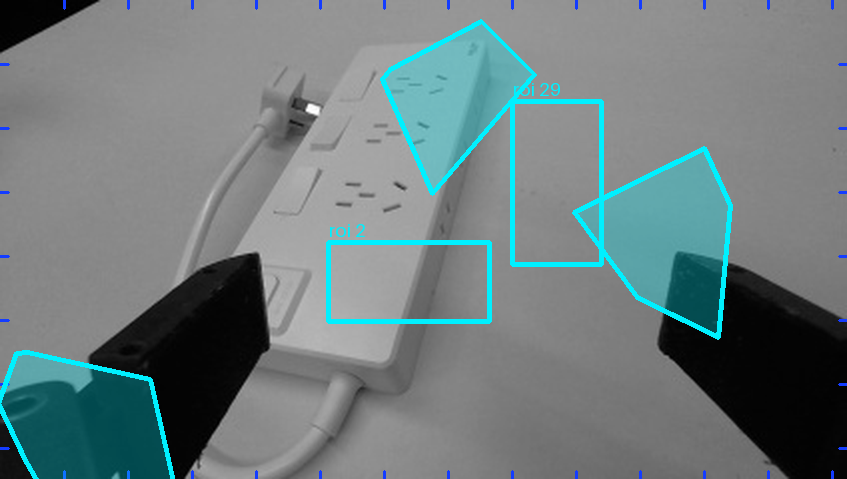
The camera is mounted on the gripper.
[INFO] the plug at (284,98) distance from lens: 25.3 cm
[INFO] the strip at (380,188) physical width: 8.9 cm
